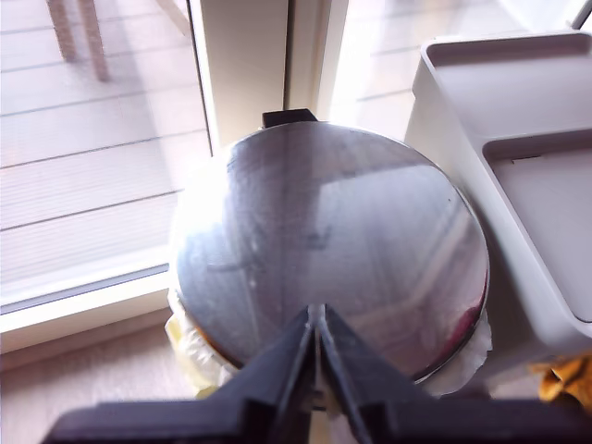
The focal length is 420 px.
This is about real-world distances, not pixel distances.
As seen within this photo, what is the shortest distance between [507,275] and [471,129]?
16.1cm

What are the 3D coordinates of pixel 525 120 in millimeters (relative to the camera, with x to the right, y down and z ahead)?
(248, -124, 476)

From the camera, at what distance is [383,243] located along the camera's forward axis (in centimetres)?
38.6

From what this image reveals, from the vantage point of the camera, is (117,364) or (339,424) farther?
(117,364)

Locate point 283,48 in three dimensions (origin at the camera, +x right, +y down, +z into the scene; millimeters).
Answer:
(-30, -235, 540)

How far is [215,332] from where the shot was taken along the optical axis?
32.7 cm

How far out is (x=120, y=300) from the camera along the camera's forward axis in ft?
3.081

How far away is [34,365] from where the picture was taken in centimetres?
95.4

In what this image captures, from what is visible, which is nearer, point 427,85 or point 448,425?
point 448,425

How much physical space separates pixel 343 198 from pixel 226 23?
0.258m

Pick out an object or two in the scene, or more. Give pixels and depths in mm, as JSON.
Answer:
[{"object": "trash can", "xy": [325, 251], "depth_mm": 376}]

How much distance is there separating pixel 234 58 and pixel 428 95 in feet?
0.806

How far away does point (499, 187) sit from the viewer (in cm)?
40.7

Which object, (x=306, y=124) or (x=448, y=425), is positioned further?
(x=306, y=124)

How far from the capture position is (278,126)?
468mm

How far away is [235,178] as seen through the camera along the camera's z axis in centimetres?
41.7

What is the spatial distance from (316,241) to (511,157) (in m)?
0.244

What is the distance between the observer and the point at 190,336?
0.350m
